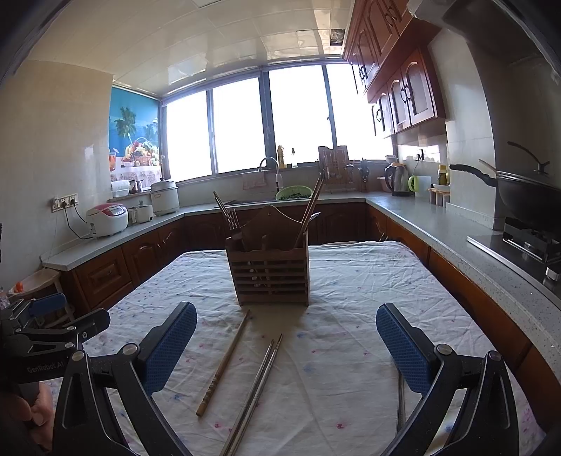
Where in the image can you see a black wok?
[529,198]

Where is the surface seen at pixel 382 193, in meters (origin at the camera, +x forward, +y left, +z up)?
(1.585, -0.785, 0.379)

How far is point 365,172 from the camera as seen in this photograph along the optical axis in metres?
1.678

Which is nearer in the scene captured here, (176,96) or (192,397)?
(192,397)

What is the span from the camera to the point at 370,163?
1774mm

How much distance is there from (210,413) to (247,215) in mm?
1464

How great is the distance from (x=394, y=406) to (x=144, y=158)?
2648 mm

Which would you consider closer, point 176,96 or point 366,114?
point 366,114

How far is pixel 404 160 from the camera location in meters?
1.759

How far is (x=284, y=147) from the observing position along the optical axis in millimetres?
2073

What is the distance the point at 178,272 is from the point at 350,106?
220.4 centimetres

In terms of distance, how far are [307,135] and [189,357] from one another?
2193mm

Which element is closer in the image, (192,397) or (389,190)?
(192,397)

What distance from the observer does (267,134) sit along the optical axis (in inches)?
81.42

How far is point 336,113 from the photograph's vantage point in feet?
6.286

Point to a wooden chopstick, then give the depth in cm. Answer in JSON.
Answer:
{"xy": [224, 365], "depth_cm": 26.1}

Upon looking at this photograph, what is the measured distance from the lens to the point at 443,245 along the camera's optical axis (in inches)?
18.08

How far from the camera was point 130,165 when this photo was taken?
169.4 centimetres

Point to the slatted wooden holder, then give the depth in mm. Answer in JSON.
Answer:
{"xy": [270, 270], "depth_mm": 388}

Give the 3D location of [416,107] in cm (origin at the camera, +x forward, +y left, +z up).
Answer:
(88.3, -74.4, 76.0)
